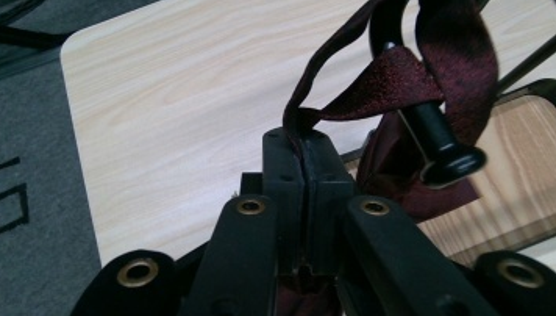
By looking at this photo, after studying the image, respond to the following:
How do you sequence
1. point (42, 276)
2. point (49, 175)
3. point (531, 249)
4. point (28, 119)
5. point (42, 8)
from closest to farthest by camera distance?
point (531, 249), point (42, 276), point (49, 175), point (28, 119), point (42, 8)

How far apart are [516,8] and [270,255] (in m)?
0.35

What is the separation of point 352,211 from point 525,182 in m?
0.23

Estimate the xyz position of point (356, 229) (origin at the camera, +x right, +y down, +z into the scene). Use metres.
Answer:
(0.017, 0.015, 0.072)

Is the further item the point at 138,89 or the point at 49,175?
the point at 49,175

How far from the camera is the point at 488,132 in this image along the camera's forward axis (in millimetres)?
257

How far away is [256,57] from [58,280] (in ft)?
2.87

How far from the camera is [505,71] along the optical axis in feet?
0.94

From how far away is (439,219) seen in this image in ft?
0.79

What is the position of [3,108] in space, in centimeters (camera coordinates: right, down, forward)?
(-86.0, -15.5, 103.5)

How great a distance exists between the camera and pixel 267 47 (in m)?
0.31

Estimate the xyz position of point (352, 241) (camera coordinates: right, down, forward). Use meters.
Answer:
(0.016, 0.018, 0.074)

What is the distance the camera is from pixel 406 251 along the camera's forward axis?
2.51 inches

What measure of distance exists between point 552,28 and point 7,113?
1.31 metres

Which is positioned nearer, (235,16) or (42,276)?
(235,16)

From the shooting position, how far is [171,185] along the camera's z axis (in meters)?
0.27

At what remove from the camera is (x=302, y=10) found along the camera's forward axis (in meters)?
0.32

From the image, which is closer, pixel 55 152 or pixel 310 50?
pixel 310 50

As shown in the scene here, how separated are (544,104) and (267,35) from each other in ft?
0.76

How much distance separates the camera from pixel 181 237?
257mm

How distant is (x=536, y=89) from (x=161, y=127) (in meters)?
0.30

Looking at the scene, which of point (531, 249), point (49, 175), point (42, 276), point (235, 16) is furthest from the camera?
point (49, 175)

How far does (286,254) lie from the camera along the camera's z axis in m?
0.09
